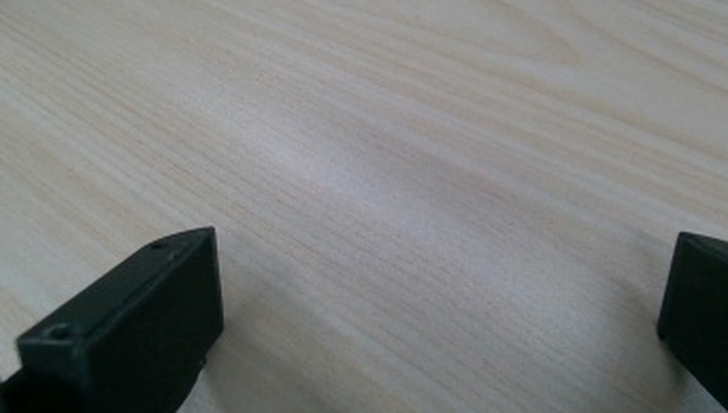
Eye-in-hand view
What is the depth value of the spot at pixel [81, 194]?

about 11.7 cm

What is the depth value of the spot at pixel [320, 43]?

about 13.6 cm

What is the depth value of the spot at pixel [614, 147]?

about 11.4 cm

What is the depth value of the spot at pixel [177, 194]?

about 11.6 cm

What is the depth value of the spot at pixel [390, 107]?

about 12.4 cm

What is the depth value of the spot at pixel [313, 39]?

about 13.7 cm

